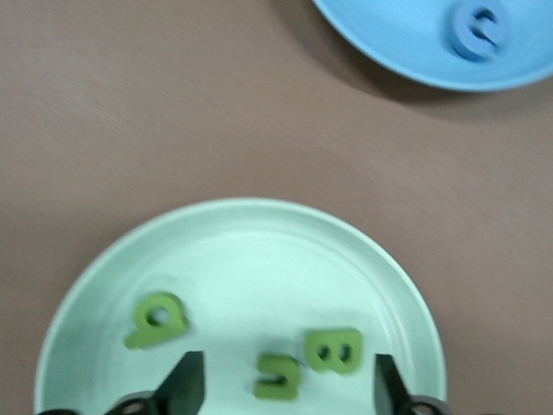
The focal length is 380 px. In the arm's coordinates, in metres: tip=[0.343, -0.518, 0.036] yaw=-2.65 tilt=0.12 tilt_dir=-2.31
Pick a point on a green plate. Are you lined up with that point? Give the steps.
Green plate: at (263, 271)
Where the gripper would land: (285, 348)
Error right in the image ≈ -0.010 m
Error up in the image ≈ 0.042 m
Image right, in the arm's axes = (cos(yaw), sin(yaw)) = (cos(-2.65), sin(-2.65)) = (-0.882, -0.472)
Image up, in the arm's axes = (-sin(yaw), cos(yaw)) = (0.472, -0.882)
Move = error right × image right + error up × image up = -0.010 × (-0.882, -0.472) + 0.042 × (0.472, -0.882) = (0.029, -0.032) m
Target = tip + move = (0.343, -0.518) + (0.029, -0.032) = (0.372, -0.550) m
Length of the move = √(0.029² + (-0.032)²) = 0.043 m
Lined up (within 0.02 m)? 0.043 ≥ 0.02, so no
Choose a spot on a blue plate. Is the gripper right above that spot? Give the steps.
Blue plate: at (403, 34)
Where the gripper would land: (285, 348)
Error right in the image ≈ 0.066 m
Error up in the image ≈ 0.168 m
Image right, in the arm's axes = (cos(yaw), sin(yaw)) = (cos(-2.65), sin(-2.65)) = (-0.882, -0.472)
Image up, in the arm's axes = (-sin(yaw), cos(yaw)) = (0.472, -0.882)
Move = error right × image right + error up × image up = 0.066 × (-0.882, -0.472) + 0.168 × (0.472, -0.882) = (0.021, -0.179) m
Target = tip + move = (0.343, -0.518) + (0.021, -0.179) = (0.364, -0.697) m
Length of the move = √(0.021² + (-0.179)²) = 0.180 m
Lined up (within 0.02 m)? 0.180 ≥ 0.02, so no
